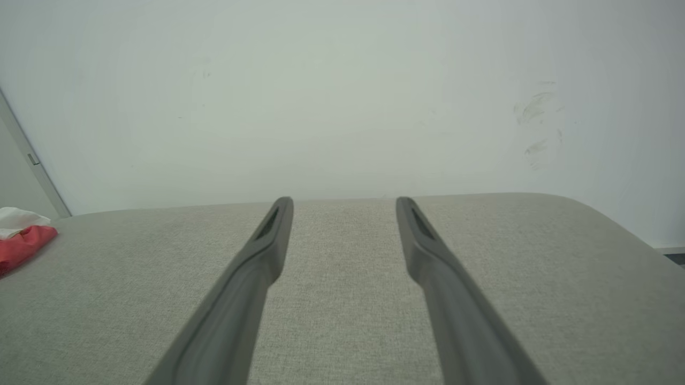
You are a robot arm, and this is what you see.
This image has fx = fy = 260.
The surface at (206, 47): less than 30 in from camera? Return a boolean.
true
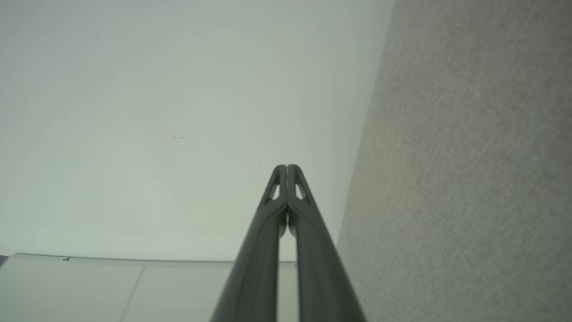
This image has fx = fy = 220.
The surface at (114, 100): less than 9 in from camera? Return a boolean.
false
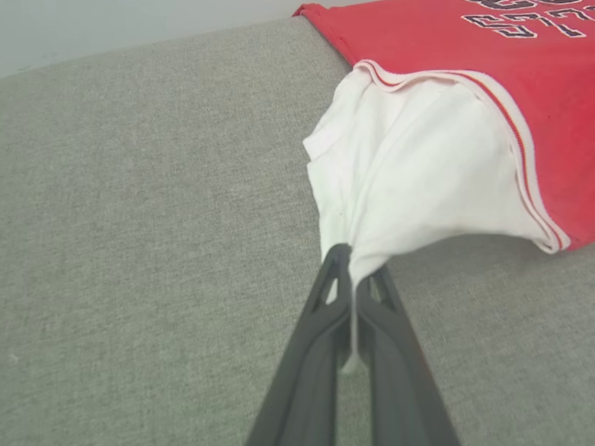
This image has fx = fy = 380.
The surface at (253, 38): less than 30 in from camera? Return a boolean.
true
